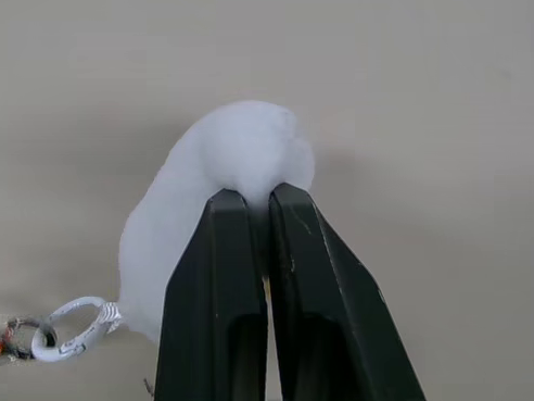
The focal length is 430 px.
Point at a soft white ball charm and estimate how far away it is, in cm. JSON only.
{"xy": [227, 158], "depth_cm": 9.6}
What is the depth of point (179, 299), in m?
0.067
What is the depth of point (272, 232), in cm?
8.0
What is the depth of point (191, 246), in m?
0.075
